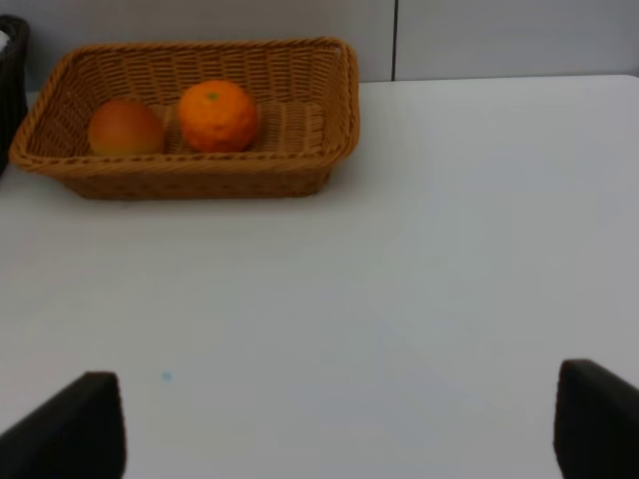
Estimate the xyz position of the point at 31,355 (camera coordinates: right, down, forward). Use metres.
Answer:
(-0.214, 0.085, 0.453)

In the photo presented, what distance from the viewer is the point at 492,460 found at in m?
0.384

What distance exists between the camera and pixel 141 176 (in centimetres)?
52.3

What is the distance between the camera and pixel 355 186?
22.40 inches

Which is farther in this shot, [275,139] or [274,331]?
[275,139]

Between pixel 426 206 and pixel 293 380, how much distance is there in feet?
0.686

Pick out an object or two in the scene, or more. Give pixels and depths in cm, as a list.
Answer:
- peach-like fruit (125, 129): 55.1 cm
- light tan basket (301, 111): 65.0 cm

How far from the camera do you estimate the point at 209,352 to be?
448 millimetres

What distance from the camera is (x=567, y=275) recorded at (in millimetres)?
484

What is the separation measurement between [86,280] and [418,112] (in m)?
0.370

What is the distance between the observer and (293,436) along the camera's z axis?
40.0 cm

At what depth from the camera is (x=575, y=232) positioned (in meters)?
0.516

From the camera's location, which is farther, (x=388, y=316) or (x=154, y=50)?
(x=154, y=50)

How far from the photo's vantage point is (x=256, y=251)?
1.695ft

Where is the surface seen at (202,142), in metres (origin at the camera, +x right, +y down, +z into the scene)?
(-0.109, -0.090, 0.557)

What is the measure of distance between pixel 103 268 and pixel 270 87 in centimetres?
27.0

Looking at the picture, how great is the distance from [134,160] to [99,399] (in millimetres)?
430

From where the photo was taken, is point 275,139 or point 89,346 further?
point 275,139
